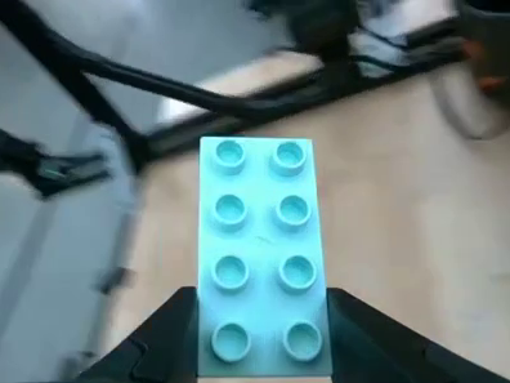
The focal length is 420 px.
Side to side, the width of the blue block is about 0.031m.
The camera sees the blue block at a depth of 0.103m.
